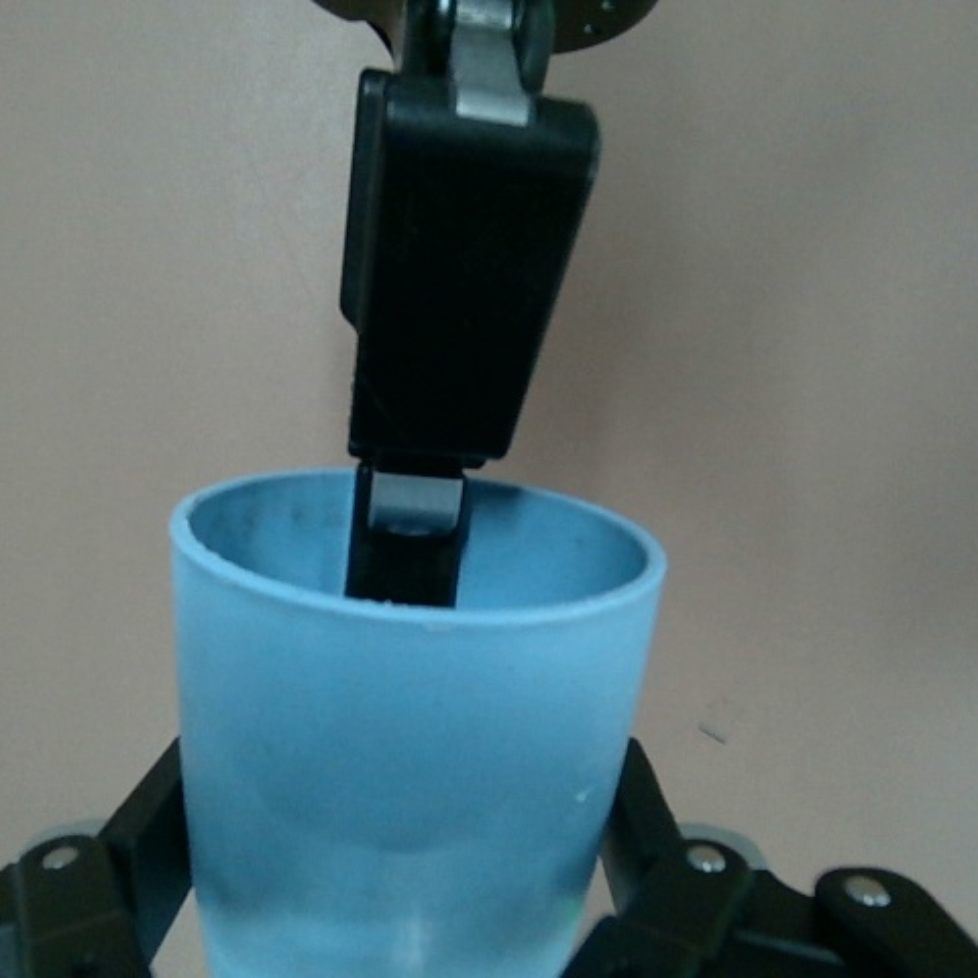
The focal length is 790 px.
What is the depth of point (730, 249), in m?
0.44
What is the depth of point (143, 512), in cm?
43.5
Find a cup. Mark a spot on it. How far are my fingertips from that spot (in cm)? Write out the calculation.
Where the fingertips would meet: pixel (405, 796), depth ≈ 16.4 cm
Cup: pixel (400, 769), depth ≈ 9.7 cm
Ahead = object depth - fingertip depth = 9.7 - 16.4 = -6.7 cm
Right of the fingertips ≈ 0.4 cm
Down from the fingertips ≈ -2.9 cm
Straight-line distance = sqrt(ahead^2 + right^2 + down^2) = sqrt((-6.7)^2 + 0.4^2 + (-2.9)^2) = 7.3 cm
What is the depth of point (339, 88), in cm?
42.5
